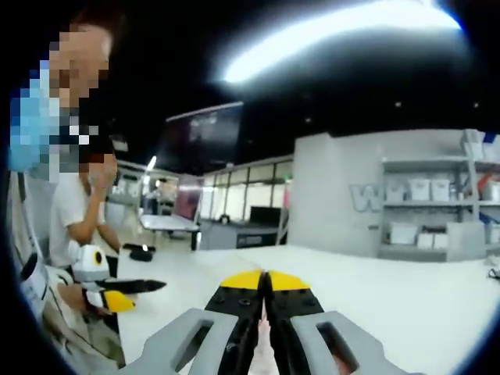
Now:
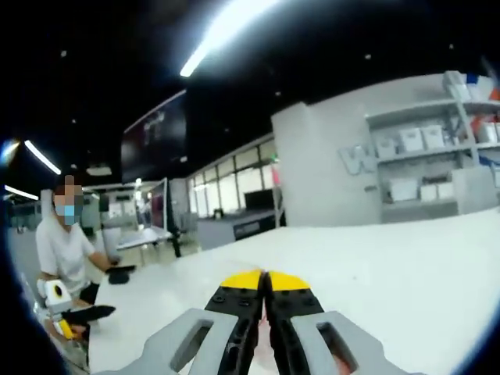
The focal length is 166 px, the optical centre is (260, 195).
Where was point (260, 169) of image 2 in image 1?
[272, 186]
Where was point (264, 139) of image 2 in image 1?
[283, 159]
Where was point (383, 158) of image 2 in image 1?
[389, 202]
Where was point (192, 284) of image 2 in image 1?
[218, 275]
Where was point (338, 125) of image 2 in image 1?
[356, 162]
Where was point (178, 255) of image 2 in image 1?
[193, 248]
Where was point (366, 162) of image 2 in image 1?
[374, 202]
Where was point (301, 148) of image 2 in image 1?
[316, 176]
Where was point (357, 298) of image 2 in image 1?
[356, 302]
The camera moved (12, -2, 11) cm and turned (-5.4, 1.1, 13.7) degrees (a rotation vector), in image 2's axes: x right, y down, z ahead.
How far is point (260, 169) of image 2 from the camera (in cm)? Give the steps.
In image 1: (272, 186)
Lens distortion: small
Without the rotation = (272, 186) rotated by (5.4, -1.1, -13.7) degrees = (265, 168)
Parallax in x = 265 − 260 = 5 px, too small to triangulate
Estimated depth ≈ 423.1 cm
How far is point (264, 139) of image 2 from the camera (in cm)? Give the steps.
In image 1: (283, 159)
Lens distortion: small
Without the rotation = (283, 159) rotated by (5.4, -1.1, -13.7) degrees = (269, 138)
Parallax in x = 269 − 264 = 5 px, too small to triangulate
Estimated depth ≈ 395.9 cm
